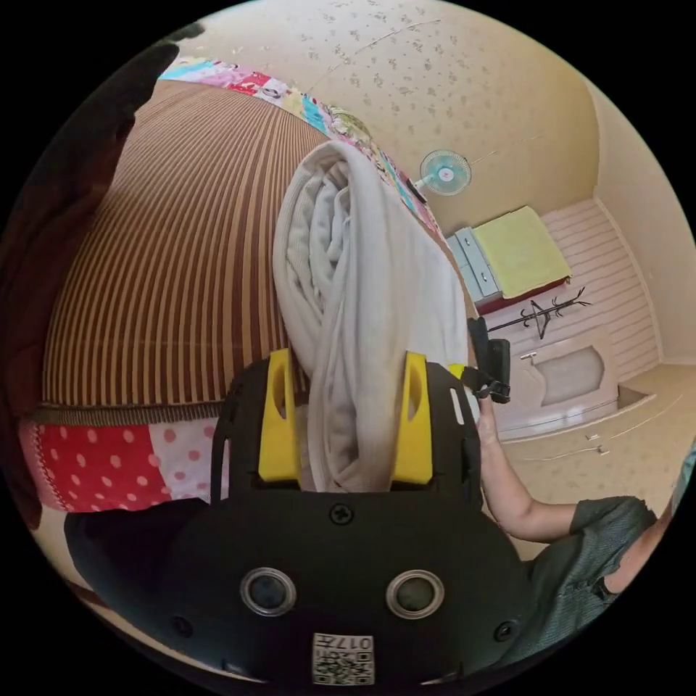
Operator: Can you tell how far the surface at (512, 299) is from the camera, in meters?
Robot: Approx. 2.323 meters
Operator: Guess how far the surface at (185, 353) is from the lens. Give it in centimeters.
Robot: Approx. 14.4 centimeters
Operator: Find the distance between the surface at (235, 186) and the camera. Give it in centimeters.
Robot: Approx. 21.1 centimeters
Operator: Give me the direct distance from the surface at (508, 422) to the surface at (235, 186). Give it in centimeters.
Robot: Approx. 384.8 centimeters
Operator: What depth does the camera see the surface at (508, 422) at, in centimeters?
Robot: Approx. 260.3 centimeters
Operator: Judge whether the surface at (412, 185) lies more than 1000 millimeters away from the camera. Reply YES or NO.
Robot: YES
